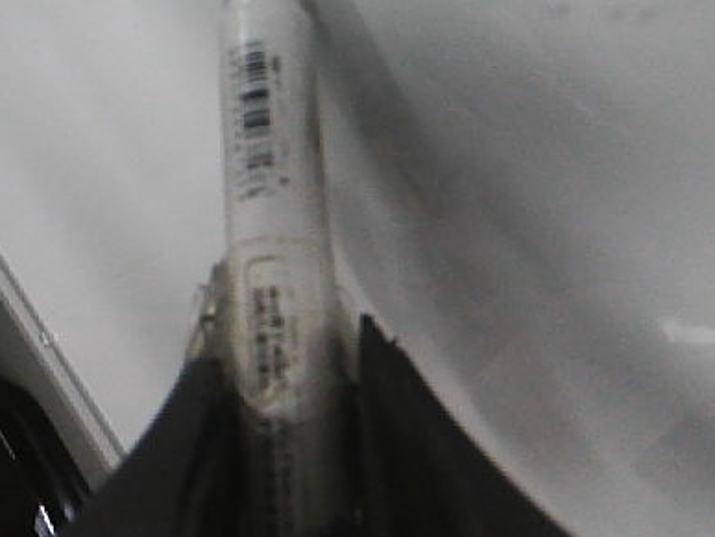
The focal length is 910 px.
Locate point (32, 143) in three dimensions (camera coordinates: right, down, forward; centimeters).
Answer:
(-9.2, -3.5, 25.1)

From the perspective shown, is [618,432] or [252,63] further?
[618,432]

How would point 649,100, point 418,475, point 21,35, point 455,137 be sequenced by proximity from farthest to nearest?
point 21,35 → point 455,137 → point 649,100 → point 418,475

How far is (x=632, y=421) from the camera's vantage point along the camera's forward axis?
14.7 cm

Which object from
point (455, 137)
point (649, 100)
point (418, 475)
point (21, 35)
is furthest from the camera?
point (21, 35)

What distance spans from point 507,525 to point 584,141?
0.225 feet

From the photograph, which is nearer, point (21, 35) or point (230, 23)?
point (230, 23)

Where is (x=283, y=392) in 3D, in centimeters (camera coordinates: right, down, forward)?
(-0.8, 1.4, 10.3)

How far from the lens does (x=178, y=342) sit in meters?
0.240

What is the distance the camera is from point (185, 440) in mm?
92

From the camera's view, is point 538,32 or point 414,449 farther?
point 538,32

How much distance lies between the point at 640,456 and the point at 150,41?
12.4cm

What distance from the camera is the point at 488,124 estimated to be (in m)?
0.140

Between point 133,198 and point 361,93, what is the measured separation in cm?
8.9

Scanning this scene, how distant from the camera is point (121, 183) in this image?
225mm

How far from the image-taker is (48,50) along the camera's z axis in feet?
0.729

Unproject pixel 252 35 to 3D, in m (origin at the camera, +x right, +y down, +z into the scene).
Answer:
(-0.015, -0.034, 0.131)

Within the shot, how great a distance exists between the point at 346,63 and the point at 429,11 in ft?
0.070

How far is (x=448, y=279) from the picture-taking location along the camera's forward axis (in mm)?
161

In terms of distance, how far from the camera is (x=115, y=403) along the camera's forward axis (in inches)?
11.27

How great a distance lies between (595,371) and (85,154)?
14.3 centimetres

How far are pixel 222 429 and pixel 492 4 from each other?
73mm

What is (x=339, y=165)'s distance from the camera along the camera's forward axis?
16.7 centimetres
